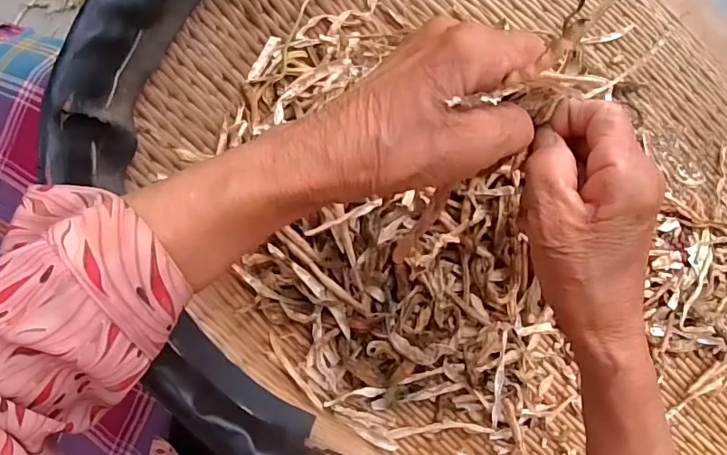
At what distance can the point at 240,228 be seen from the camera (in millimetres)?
206

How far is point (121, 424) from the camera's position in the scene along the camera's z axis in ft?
1.580

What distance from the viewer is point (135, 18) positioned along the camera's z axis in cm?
26.7

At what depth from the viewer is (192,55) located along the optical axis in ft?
1.102

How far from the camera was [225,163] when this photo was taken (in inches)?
8.13

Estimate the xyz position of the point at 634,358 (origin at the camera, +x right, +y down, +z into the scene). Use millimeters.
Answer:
(127, 57, 232)

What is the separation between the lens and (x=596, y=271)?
22.3cm

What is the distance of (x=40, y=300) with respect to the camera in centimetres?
17.7

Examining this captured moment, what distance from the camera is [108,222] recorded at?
19.0cm

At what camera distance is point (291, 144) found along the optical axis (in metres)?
0.209

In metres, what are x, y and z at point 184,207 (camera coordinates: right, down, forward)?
(-0.066, -0.009, 0.199)
